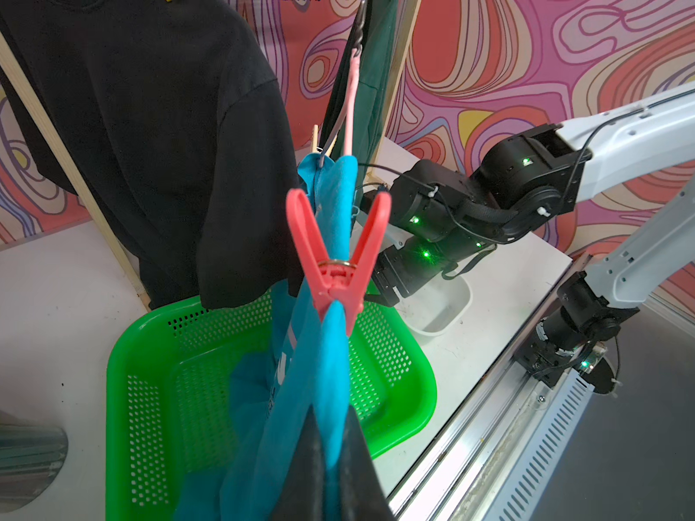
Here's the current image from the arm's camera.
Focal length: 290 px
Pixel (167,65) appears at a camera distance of 23 centimetres.
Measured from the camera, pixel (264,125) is 22 centimetres away.
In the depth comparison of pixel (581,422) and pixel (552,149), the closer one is pixel (552,149).
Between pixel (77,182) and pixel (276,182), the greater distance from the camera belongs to pixel (77,182).
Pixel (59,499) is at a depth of 32 centimetres.
